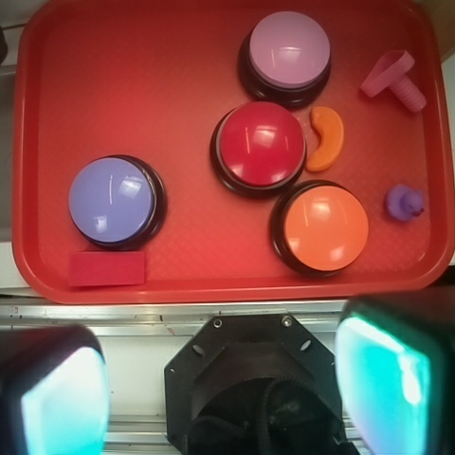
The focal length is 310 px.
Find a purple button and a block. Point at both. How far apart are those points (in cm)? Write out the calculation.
Purple button: pixel (114, 199), depth ≈ 26.6 cm
Block: pixel (107, 268), depth ≈ 28.1 cm
Gap in the image plane ≈ 6.2 cm
Depth gap = 28.1 − 26.6 = 1.5 cm
Straight-line distance = √(gap in the image plane² + depth gap²) = √(6.2² + 1.5²) = 6.4 cm
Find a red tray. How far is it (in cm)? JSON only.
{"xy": [195, 85], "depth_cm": 30.2}
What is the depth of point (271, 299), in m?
0.29
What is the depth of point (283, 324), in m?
0.27
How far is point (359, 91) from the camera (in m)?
0.30
